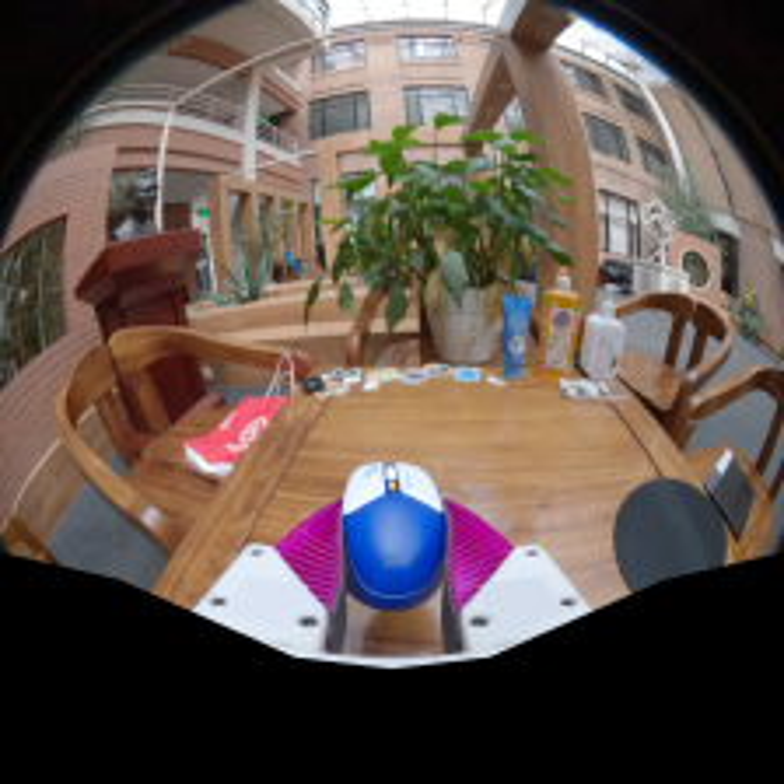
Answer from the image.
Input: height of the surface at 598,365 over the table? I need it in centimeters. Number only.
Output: 3.5
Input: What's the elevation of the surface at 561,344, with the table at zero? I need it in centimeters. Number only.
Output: 7.7
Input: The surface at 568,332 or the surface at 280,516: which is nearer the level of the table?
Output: surface at 280,516
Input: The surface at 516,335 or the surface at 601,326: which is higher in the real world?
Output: surface at 601,326
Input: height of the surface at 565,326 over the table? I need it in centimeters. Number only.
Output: 11.4
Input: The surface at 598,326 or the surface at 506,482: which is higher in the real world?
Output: surface at 598,326
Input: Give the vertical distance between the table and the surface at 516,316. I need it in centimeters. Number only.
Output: 12.1
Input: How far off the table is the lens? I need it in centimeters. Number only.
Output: 25.9
